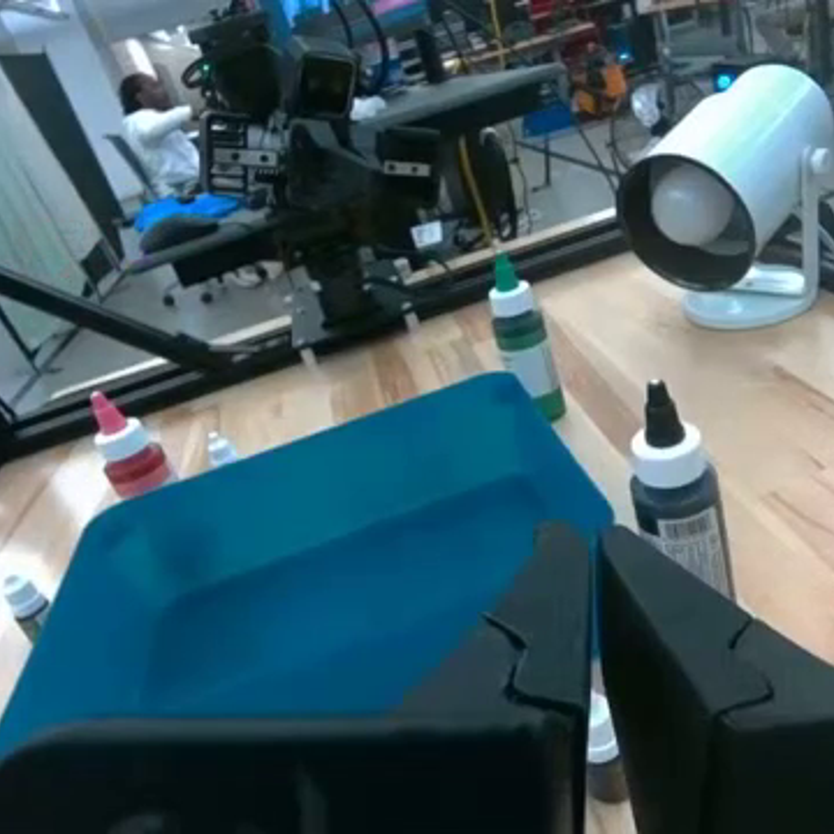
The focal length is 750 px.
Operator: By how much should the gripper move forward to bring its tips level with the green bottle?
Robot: 381 mm
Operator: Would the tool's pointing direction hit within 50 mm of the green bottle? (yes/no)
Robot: no
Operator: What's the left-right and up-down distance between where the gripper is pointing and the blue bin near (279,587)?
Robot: left by 148 mm, then down by 187 mm
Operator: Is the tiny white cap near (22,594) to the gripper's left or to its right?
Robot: left
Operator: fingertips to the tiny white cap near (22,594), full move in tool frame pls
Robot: left by 295 mm, then down by 188 mm, then forward by 270 mm
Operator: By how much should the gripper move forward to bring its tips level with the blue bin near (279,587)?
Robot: 277 mm
